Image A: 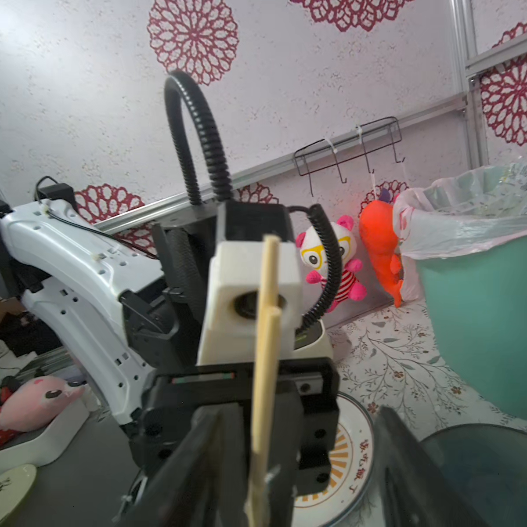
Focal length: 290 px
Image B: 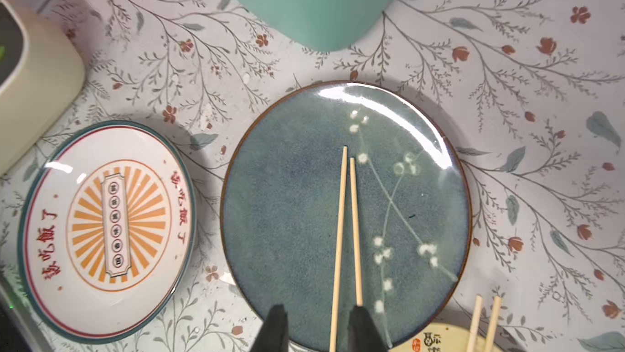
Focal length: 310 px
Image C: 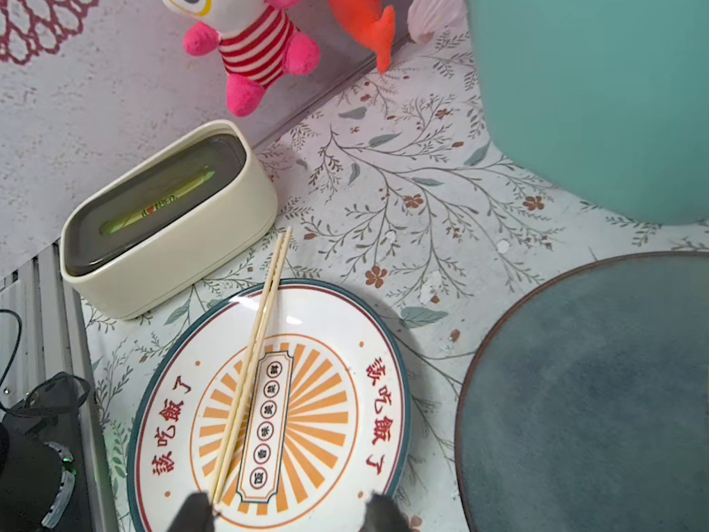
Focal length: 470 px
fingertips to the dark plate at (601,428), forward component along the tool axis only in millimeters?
116 mm

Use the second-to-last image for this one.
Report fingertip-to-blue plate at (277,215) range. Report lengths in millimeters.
194 mm

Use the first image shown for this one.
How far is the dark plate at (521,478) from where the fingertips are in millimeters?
357 mm

